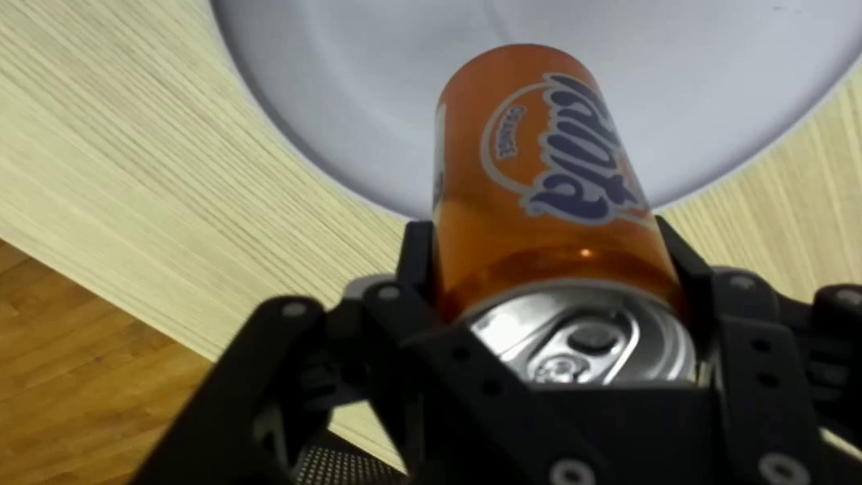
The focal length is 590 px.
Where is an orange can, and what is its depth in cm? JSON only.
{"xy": [543, 216], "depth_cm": 13.0}
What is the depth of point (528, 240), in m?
0.126
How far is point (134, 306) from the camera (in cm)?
36.2
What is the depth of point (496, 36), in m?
0.246
